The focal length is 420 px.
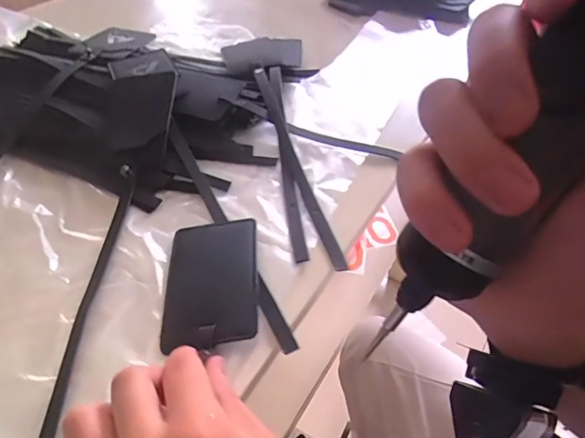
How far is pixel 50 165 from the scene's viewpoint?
0.366 metres

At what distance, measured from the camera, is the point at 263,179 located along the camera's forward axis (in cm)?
36.1

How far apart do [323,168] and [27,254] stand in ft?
0.781

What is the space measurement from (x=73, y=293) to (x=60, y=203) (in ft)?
0.292

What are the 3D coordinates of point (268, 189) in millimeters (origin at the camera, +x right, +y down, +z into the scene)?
(-20, -24, 351)

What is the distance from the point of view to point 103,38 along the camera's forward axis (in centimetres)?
48.2

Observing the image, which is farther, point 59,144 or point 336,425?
point 336,425

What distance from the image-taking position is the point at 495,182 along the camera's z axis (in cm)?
13.0

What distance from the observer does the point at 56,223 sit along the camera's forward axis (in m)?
0.319

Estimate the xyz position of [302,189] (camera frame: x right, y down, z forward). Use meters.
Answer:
(0.008, -0.024, 0.352)

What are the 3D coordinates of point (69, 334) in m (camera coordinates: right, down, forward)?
(-0.139, 0.072, 0.262)

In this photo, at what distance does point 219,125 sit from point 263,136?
0.044 meters

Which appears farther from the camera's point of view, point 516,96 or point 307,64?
point 307,64

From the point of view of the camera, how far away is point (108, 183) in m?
0.348

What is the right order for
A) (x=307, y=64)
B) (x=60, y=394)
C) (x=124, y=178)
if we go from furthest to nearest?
(x=307, y=64) > (x=124, y=178) > (x=60, y=394)

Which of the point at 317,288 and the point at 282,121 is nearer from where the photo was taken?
the point at 317,288

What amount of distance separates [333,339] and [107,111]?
443 millimetres

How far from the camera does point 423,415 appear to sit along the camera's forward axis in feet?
1.513

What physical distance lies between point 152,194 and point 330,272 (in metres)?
0.157

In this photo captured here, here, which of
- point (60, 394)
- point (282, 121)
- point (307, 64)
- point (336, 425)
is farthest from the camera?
point (336, 425)

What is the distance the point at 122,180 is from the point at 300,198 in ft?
0.478

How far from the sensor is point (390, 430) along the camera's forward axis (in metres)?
0.501

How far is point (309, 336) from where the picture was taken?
0.644 meters
